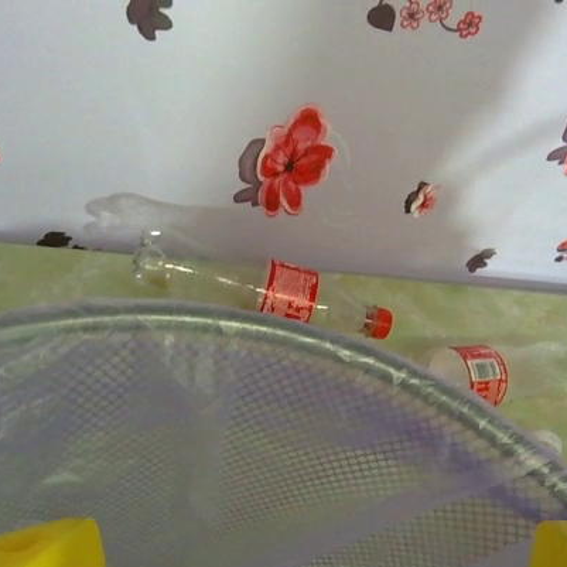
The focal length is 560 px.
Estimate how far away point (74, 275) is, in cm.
49.9
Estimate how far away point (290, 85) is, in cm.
46.4
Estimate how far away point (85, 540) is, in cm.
8.8
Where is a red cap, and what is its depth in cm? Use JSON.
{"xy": [381, 318], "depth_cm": 53.5}
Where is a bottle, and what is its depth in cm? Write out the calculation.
Location: (279, 289)
Edge pixels: (135, 258), (392, 318)
Apparent size = √((392 − 135)² + (318 − 258)²) = 264 px
True size ≈ 25.0 cm
Depth = focal length × true size ÷ apparent size = 560 × 25.0 ÷ 264 = 53.0 cm
